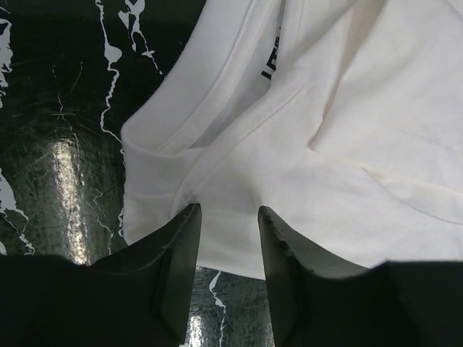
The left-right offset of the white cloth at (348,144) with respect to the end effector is 7 cm to the right.
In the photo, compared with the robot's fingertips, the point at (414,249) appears lower.
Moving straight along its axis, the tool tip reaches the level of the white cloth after 3 cm.
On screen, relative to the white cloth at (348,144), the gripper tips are lower.
